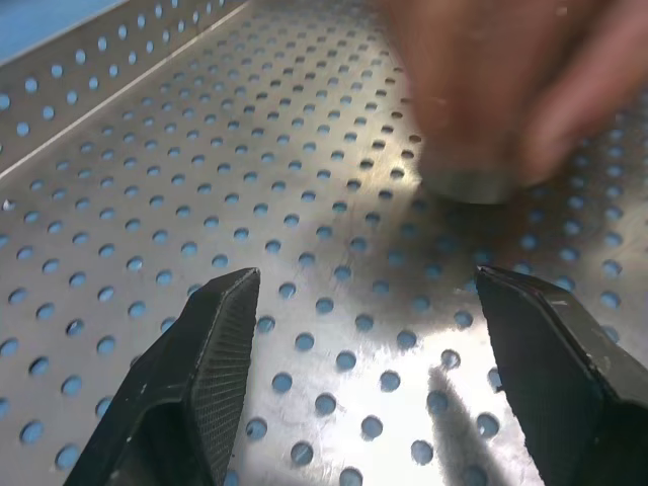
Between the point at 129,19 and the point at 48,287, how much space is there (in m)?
0.166

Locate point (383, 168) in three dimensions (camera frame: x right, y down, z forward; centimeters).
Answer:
(2.9, -3.6, 19.2)

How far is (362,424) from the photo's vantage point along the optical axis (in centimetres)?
12.1

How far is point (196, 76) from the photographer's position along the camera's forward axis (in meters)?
0.251

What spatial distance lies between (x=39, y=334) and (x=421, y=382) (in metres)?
0.134

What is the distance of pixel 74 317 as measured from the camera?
14.5cm

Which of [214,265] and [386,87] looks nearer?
[214,265]

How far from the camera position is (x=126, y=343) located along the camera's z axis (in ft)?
0.454

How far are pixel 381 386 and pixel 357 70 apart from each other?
0.200 meters

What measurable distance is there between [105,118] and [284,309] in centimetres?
16.5

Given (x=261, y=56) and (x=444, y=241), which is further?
(x=261, y=56)

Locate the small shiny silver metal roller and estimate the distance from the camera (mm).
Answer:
[468, 183], 162 mm

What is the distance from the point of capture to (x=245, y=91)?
24.1 cm

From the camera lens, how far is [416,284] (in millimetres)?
151

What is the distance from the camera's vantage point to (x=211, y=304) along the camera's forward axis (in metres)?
0.077

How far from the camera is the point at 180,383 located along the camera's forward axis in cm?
6.1

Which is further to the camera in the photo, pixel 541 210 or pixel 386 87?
pixel 386 87

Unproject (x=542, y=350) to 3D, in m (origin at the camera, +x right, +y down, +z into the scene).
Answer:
(0.040, 0.020, 0.073)
